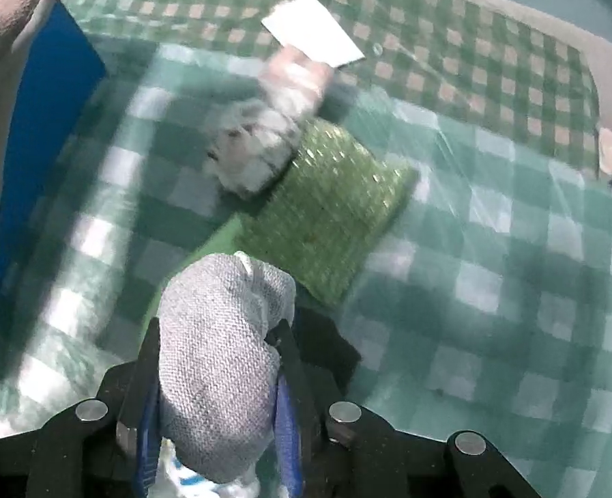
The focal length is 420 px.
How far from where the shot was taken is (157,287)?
0.27m

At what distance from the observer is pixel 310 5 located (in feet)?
2.37

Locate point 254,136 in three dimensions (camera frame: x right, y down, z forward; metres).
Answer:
(-0.031, -0.069, 0.252)

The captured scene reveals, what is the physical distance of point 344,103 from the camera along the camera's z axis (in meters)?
0.31

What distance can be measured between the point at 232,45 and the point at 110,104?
50.3 centimetres

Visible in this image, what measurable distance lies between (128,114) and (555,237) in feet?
1.15

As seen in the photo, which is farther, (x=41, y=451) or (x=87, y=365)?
(x=87, y=365)

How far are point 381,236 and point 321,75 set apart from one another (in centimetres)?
11.6

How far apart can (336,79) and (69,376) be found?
0.30 metres

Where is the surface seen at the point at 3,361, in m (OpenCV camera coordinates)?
(-0.229, 0.093, 0.257)

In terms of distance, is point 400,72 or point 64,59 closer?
point 64,59

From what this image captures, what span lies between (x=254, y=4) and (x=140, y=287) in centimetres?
70.7

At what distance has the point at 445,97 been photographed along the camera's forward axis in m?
0.70

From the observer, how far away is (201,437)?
8.6cm

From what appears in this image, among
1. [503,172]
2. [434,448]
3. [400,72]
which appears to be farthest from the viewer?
[400,72]

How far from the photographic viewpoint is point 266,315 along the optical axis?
0.351ft

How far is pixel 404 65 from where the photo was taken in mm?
708

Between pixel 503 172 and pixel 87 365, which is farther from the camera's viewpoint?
pixel 503 172

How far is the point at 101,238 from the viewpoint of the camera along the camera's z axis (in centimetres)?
28.3

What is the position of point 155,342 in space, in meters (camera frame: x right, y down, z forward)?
(-0.035, 0.023, 0.095)

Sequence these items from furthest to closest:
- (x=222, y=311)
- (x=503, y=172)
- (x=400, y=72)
(x=400, y=72) → (x=503, y=172) → (x=222, y=311)

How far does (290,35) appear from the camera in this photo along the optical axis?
71.6 centimetres

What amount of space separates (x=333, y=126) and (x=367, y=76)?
1.586 ft
